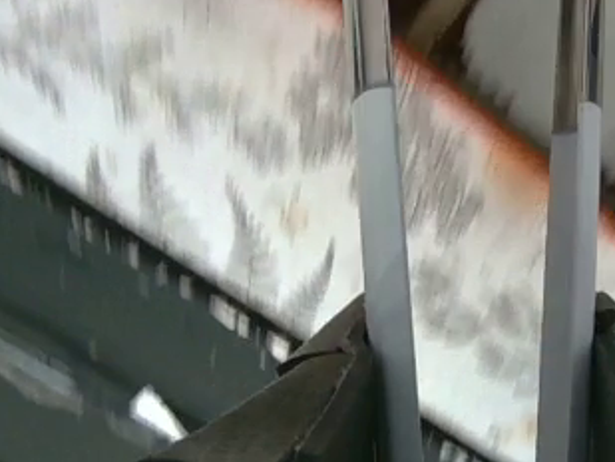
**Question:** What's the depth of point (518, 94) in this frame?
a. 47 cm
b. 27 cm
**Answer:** b.

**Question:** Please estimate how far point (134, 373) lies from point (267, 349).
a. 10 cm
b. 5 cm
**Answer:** b.

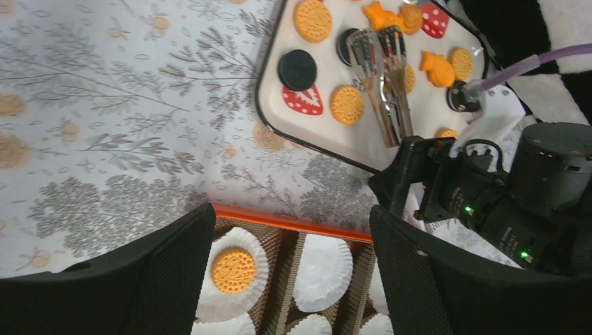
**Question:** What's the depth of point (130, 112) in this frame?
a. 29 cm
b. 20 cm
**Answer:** a.

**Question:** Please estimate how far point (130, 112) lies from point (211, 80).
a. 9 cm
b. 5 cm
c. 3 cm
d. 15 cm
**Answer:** a.

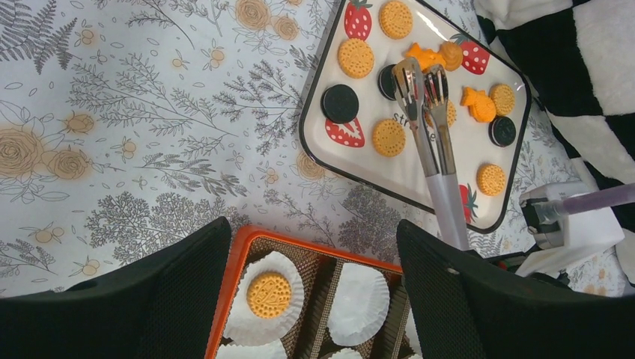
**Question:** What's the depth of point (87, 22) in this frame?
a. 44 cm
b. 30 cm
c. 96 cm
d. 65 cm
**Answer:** b.

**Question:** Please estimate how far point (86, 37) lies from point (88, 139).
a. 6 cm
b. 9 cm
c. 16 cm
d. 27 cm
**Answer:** b.

